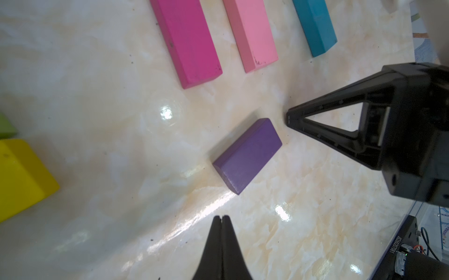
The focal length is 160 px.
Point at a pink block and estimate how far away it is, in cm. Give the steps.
Location: (180, 15)
Edges: (166, 44), (208, 30)
Size in pixels = sqrt((208 - 166)^2 + (44 - 30)^2) = 44 px
Actual size: about 3.0 cm
Depth = focal length * actual size / size in pixels = 160 * 3.0 / 44 = 10.9 cm
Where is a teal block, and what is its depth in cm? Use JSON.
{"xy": [312, 12], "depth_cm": 15.9}
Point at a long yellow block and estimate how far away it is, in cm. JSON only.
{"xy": [38, 186], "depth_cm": 7.3}
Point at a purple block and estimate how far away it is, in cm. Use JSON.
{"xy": [242, 160], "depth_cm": 12.0}
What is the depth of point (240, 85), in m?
0.139
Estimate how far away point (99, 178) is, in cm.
9.4
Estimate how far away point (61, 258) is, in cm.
8.7
